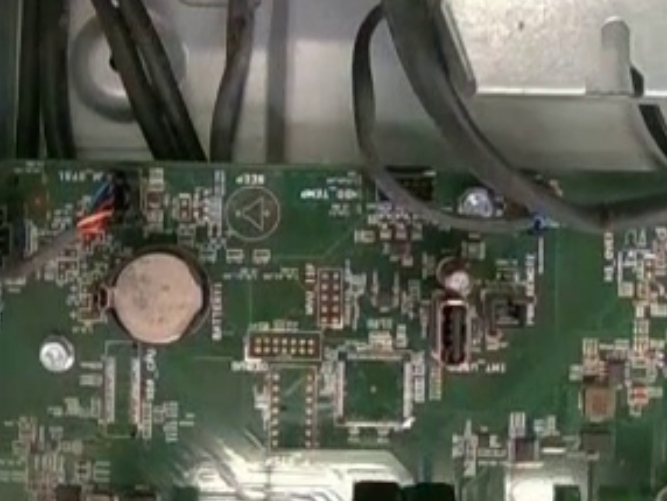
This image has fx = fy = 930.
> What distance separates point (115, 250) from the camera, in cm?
21.2 cm
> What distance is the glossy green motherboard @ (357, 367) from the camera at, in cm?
21.3 cm
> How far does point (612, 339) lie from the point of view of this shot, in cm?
21.2 cm
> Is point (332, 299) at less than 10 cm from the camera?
no
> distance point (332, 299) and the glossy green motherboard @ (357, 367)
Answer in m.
0.016 m
